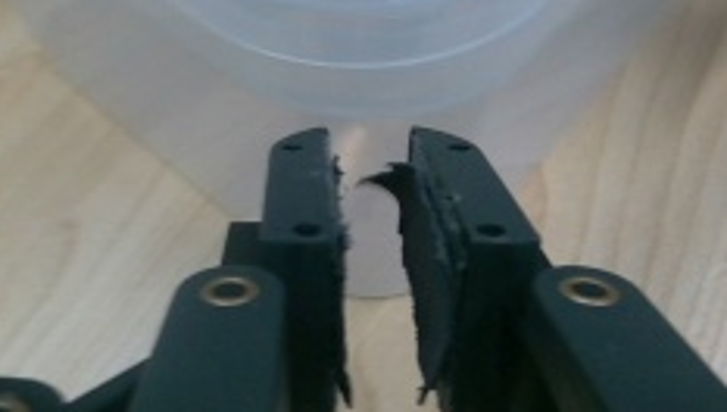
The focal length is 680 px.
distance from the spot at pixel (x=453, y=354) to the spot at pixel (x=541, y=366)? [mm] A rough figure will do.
13

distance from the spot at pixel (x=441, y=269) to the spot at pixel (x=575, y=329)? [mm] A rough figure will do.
23

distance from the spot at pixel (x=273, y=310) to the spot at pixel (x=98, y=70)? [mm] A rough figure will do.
164

